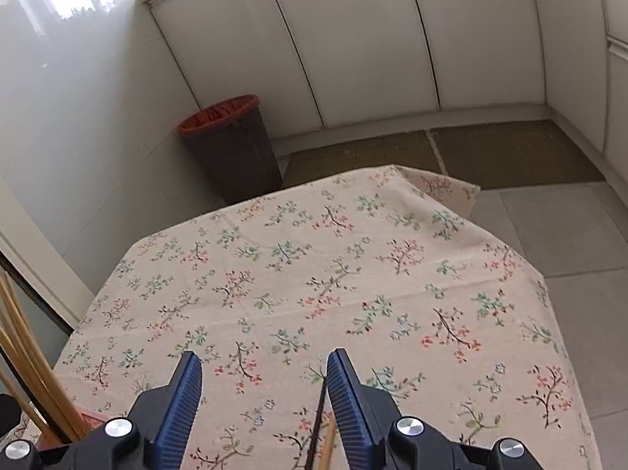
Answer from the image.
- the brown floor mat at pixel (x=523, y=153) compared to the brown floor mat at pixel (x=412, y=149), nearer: the brown floor mat at pixel (x=523, y=153)
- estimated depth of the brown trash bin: 933 millimeters
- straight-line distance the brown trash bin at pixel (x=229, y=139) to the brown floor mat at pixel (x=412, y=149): 564 millimeters
